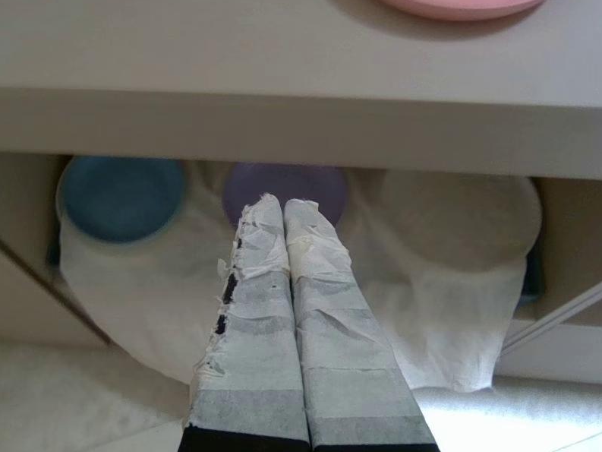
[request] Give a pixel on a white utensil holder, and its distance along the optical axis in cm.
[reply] This photo doesn't show any white utensil holder.
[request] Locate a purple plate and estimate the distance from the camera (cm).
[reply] [286, 186], 83.5 centimeters
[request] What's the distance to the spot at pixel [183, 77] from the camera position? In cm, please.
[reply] 36.6 centimeters.
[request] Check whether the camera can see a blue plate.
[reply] Yes.
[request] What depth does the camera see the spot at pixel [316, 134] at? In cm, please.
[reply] 40.0 centimeters.
